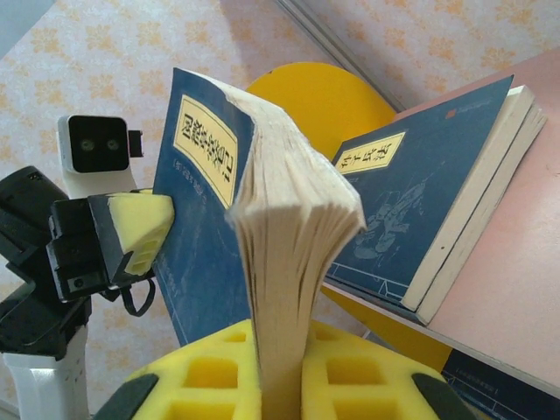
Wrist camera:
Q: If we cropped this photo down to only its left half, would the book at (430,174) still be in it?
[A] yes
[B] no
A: B
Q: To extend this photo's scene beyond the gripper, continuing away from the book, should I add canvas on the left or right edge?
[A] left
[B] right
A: A
